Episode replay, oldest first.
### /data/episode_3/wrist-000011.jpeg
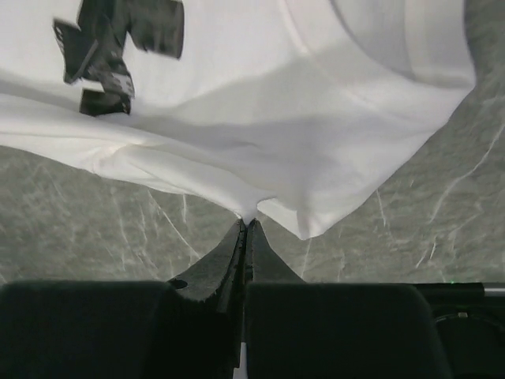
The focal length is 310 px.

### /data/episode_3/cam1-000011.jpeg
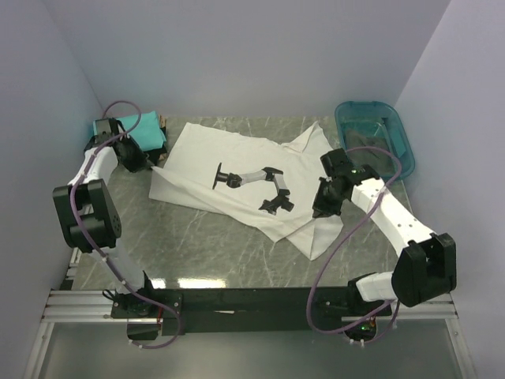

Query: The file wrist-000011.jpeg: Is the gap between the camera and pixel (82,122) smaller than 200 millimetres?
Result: Nope
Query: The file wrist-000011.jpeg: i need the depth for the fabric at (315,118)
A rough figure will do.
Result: About 214 millimetres from the camera.
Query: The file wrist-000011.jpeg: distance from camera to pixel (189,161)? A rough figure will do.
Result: About 238 millimetres.
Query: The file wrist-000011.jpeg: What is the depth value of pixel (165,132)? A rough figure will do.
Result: Somewhere near 250 millimetres.
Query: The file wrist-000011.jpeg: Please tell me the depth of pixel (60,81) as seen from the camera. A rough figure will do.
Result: Depth: 250 millimetres.
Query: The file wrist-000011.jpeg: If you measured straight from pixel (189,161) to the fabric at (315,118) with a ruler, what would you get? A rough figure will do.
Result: ~100 millimetres
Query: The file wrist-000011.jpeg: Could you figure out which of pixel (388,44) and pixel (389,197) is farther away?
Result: Pixel (389,197) is further away.
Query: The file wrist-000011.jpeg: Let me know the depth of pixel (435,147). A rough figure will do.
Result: The camera is 212 millimetres from pixel (435,147).
